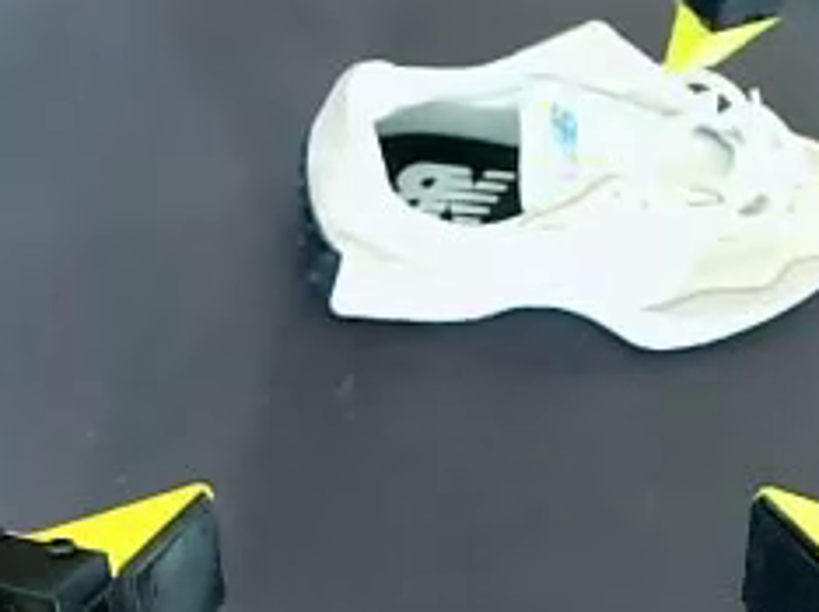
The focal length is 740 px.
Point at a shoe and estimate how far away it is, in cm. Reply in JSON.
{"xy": [579, 197], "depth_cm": 28.5}
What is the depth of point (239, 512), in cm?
30.6
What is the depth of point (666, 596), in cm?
30.8
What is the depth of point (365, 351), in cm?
34.7
